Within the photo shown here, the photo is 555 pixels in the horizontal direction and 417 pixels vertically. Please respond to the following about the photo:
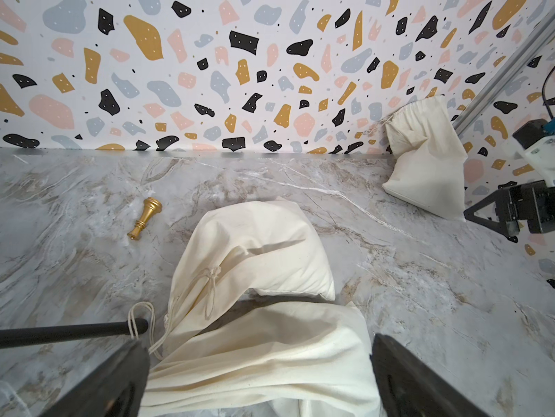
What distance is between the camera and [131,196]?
38.5cm

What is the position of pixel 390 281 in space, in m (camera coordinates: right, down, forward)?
(0.201, 0.125, 0.434)

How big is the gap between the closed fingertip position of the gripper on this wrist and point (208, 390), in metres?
0.13

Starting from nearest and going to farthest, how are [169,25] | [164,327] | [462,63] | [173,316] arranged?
[173,316] → [164,327] → [169,25] → [462,63]

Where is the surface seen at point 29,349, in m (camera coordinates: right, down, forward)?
(-0.278, 0.147, 0.233)

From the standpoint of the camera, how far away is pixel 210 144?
0.53 m

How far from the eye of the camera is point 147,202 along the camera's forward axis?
35.9 centimetres

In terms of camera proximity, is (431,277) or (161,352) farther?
(431,277)

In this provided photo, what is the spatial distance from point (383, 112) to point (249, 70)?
1.230 ft

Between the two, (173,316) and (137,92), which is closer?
(173,316)

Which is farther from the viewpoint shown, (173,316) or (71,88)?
(71,88)

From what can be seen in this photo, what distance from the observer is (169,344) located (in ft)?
0.81

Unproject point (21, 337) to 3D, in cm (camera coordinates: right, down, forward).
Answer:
(-20.4, 9.6, 16.5)

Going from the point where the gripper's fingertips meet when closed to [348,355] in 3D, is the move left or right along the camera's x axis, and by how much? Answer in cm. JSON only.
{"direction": "right", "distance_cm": 8.0}

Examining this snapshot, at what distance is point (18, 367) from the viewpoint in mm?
222

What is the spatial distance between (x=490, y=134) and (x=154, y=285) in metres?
0.90

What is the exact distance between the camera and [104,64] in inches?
13.98

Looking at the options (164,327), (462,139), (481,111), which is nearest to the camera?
(164,327)

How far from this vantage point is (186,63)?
1.306ft

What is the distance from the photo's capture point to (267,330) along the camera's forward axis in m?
0.28

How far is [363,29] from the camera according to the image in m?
0.47

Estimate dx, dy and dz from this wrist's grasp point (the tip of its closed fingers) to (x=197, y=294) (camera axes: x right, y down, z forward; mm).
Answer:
(-86, 40, 168)

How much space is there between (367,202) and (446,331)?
0.868ft

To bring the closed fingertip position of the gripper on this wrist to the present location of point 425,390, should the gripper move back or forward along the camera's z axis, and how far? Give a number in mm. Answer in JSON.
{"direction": "back", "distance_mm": 27}

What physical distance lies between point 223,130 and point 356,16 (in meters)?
0.32

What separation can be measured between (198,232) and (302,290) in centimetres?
16.2

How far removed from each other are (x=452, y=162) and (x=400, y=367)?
62.4 centimetres
